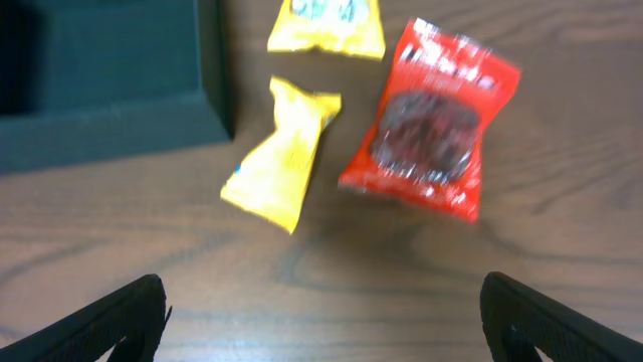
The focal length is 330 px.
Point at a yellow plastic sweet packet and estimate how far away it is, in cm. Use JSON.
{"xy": [266, 185], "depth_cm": 26.3}
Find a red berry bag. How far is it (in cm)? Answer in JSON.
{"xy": [452, 84], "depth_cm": 28.2}
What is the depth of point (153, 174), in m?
0.284
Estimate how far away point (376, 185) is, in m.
0.265
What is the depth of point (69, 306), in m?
0.251
